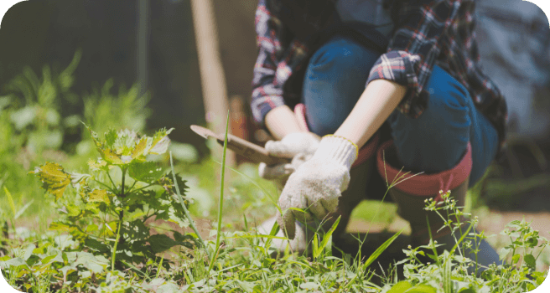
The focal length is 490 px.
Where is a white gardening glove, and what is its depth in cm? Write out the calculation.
Location: (317, 183)
Opposite edges: (284, 228), (349, 141)
Span in pixels = √((349 − 284)² + (228 − 141)²) = 109 px
True span ≈ 17.1 cm
Distance from the camera = focal length × true span ÷ span in pixels = 490 × 17.1 ÷ 109 = 76.9 cm
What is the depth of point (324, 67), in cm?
94.2
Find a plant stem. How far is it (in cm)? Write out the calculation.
Location: (221, 195)
Opposite edges: (208, 272), (228, 110)
Span in pixels = √((228 − 208)² + (272 − 110)²) = 163 px
True span ≈ 23.2 cm
Distance from the camera = focal length × true span ÷ span in pixels = 490 × 23.2 ÷ 163 = 69.7 cm
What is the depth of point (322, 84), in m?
0.958
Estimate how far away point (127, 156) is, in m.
0.747
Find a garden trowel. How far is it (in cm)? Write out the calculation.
Location: (241, 146)
Opposite edges: (191, 126), (288, 161)
Span in pixels = √((288 − 191)² + (161 − 126)²) = 103 px
True span ≈ 18.2 cm
Distance from the camera = focal length × true span ÷ span in pixels = 490 × 18.2 ÷ 103 = 86.6 cm
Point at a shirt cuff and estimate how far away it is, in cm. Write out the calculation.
Location: (402, 76)
Opposite edges: (387, 53), (419, 114)
Span in pixels = √((419 − 387)² + (114 − 53)²) = 69 px
True span ≈ 11.5 cm
Distance from the camera = focal length × true span ÷ span in pixels = 490 × 11.5 ÷ 69 = 81.7 cm
